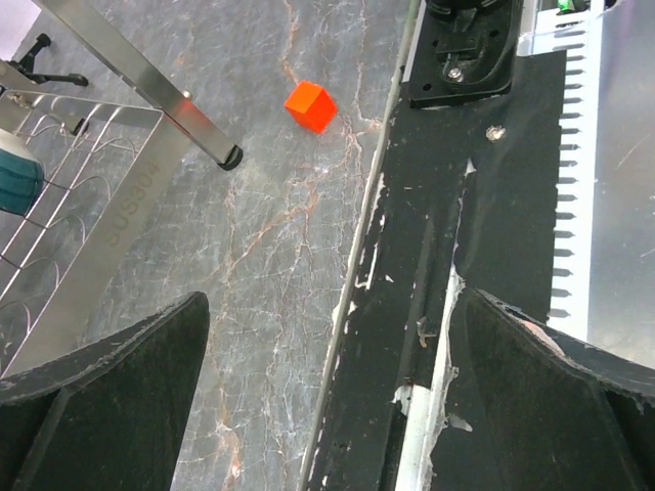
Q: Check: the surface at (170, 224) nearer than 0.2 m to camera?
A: No.
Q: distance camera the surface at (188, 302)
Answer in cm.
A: 13.3 cm.
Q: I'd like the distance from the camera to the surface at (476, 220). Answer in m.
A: 0.251 m.
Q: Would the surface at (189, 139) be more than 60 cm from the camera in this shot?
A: No.
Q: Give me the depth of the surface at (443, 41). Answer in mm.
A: 305 mm.
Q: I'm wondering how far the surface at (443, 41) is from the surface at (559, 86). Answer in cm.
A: 8.6 cm.
